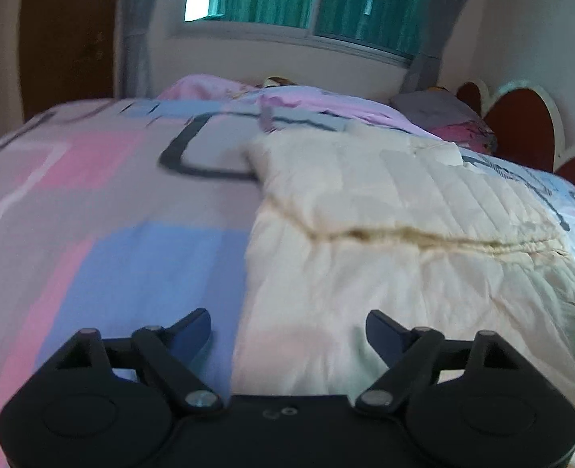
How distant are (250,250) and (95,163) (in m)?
0.223

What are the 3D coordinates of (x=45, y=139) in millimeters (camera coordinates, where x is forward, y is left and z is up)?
(308, 345, 138)

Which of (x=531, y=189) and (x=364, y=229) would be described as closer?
(x=364, y=229)

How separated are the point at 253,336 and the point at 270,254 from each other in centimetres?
6.1

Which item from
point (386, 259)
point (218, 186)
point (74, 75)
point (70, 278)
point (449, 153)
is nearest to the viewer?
point (70, 278)

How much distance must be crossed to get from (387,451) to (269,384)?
9.3 cm

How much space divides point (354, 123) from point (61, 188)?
41.5 cm

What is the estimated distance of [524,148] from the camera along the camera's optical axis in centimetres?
121.5

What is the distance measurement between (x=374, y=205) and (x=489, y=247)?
131 mm

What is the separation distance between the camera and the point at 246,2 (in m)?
1.400

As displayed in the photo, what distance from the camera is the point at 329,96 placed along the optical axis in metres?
0.789

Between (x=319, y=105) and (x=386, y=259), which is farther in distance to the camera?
(x=319, y=105)

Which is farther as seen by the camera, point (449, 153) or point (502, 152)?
point (502, 152)

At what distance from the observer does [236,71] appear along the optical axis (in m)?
1.594

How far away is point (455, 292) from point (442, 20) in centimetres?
208.4

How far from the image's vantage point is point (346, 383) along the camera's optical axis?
13.0 centimetres

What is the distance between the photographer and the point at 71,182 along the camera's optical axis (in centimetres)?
24.1

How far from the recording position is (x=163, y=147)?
33.5 cm

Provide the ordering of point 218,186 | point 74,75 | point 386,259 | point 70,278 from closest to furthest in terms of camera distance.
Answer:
point 70,278 < point 386,259 < point 218,186 < point 74,75

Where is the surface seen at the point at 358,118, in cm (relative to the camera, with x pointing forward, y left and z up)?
(74.1, -18.9, 30.7)

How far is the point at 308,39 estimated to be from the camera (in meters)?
1.557

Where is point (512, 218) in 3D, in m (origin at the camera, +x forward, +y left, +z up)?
(0.334, -0.316, 0.024)

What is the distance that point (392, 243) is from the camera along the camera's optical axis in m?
0.232
